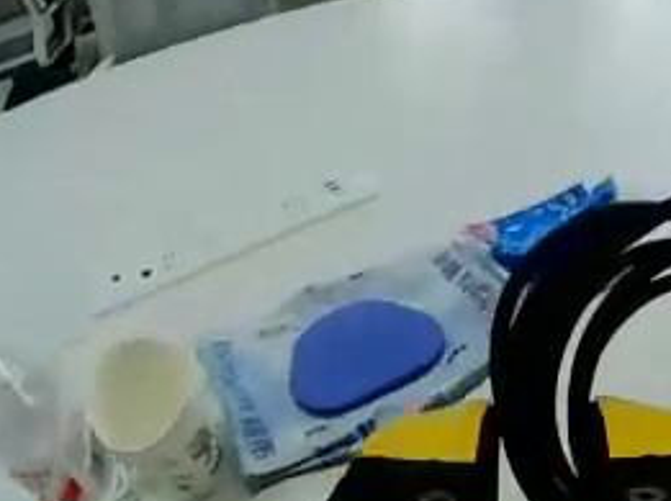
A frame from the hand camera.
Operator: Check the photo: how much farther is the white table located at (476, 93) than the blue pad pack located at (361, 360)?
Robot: About 0.268 metres further away.
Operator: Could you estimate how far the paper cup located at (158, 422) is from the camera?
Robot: Estimated at 0.268 metres.
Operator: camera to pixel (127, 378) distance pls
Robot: Looks like 0.293 metres.
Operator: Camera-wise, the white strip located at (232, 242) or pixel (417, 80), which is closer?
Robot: Closer: the white strip located at (232, 242)
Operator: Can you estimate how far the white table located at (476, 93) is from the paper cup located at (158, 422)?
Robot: roughly 0.527 metres
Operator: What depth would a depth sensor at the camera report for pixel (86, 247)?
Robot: The depth is 0.520 metres.
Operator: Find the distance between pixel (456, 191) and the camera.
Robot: About 0.489 metres.
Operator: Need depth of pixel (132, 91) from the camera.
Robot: It's about 0.793 metres away.
